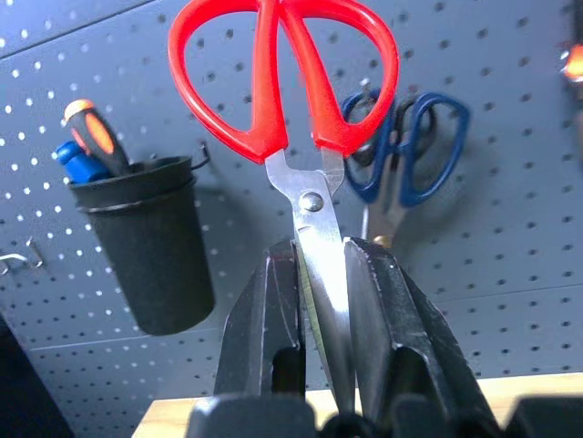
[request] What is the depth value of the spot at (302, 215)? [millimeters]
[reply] 107 millimeters
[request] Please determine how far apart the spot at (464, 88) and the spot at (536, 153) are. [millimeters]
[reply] 73 millimeters
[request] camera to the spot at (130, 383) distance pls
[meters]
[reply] 0.446 meters
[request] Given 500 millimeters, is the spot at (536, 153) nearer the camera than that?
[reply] Yes
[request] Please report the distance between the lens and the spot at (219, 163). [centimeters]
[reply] 30.6 centimeters
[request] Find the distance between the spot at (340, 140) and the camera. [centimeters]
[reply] 11.5 centimeters
